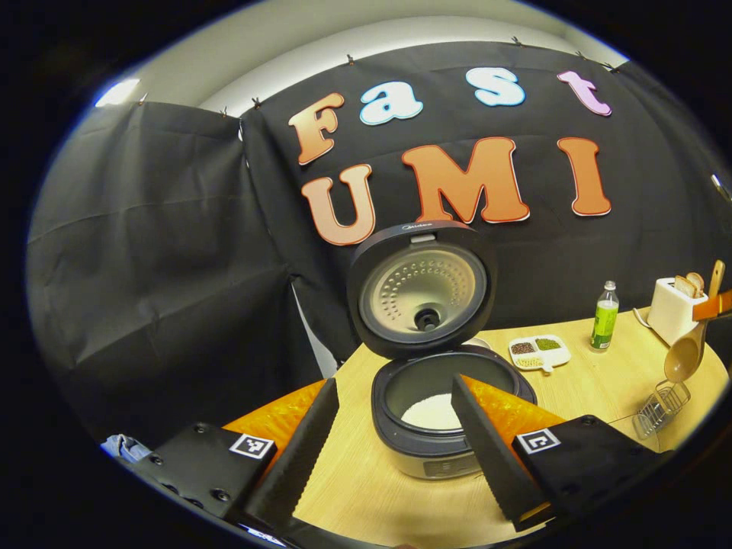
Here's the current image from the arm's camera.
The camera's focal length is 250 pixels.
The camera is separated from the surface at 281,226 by 1.03 m.
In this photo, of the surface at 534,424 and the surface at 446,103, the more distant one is the surface at 446,103.
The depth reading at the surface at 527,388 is 0.25 m.
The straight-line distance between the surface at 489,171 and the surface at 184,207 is 0.99 m.
